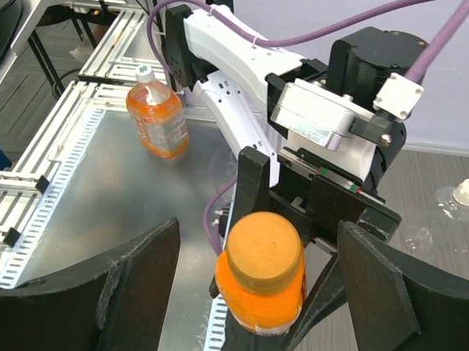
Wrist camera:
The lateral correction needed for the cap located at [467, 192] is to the right.
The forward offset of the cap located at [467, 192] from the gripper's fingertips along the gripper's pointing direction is 21.6 centimeters.
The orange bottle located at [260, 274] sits 2.5 centimeters from the gripper's fingertips.
